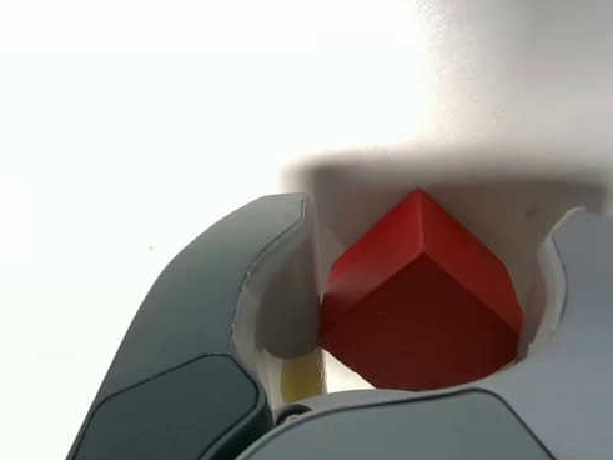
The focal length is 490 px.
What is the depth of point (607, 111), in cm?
12.4
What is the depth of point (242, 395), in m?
0.069
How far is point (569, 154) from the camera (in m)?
0.132
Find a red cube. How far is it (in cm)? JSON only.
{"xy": [423, 310], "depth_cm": 11.7}
